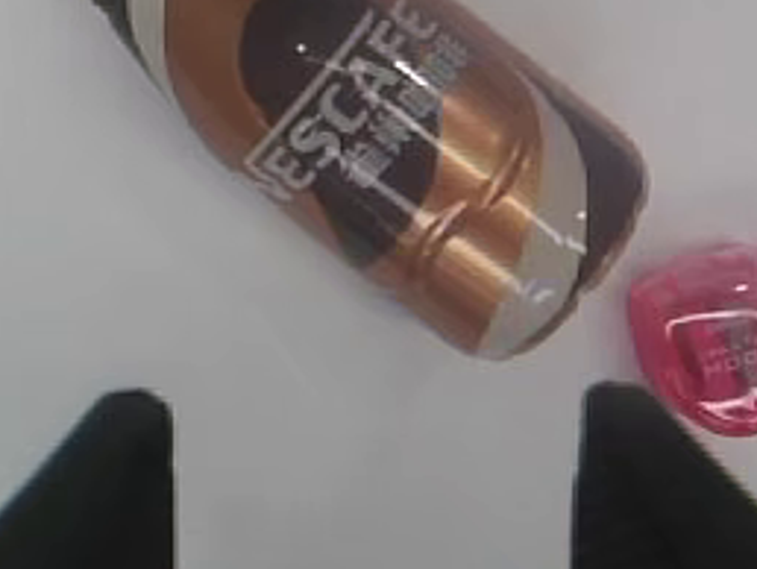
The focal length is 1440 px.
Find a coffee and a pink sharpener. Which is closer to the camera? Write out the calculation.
Coffee: at (291, 77), depth ≈ 27.5 cm
Pink sharpener: at (720, 329), depth ≈ 32.7 cm
Compare the depths: 27.5 < 32.7
Closer to the camera: coffee
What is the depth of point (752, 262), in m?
0.332
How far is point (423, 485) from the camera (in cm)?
33.6
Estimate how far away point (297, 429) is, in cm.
33.3
